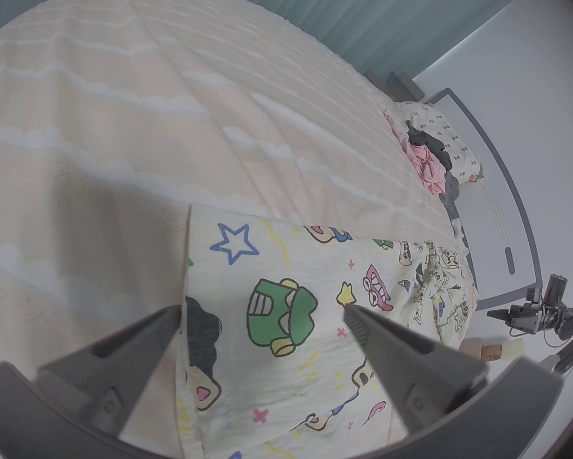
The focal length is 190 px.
Input: Which has the larger depth value, point column 199, row 270 or point column 279, row 296?
A: point column 279, row 296
B: point column 199, row 270
Output: A
Input: If I'm looking through this camera, how far away is point column 213, row 240?
A: 0.050 meters
B: 0.100 meters
C: 0.200 meters
Output: B
Input: How far from point column 335, row 223 is point column 213, row 240?
A: 0.061 meters
B: 0.591 meters
C: 0.277 meters
D: 0.130 meters
Output: D
Input: Would point column 335, row 223 be more than 0.5 meters from the camera in this shot?
A: No
B: Yes
Output: A
